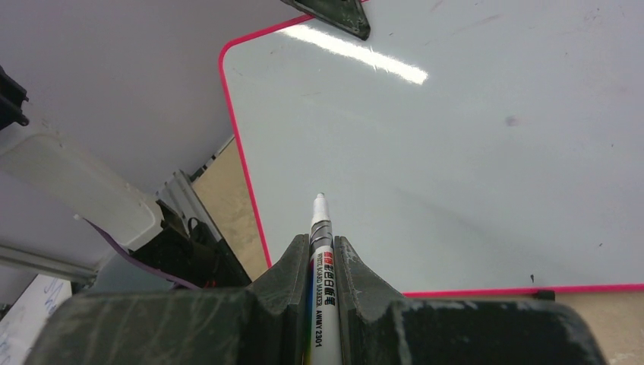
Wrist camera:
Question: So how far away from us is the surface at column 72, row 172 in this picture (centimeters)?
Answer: 34.6 cm

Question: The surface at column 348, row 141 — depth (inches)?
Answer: 13.1 in

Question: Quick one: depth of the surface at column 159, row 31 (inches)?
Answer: 23.5 in

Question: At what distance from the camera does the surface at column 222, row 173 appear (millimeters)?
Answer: 671 mm

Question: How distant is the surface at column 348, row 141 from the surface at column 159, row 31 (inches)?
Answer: 19.1 in

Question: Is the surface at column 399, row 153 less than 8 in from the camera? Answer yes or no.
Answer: No

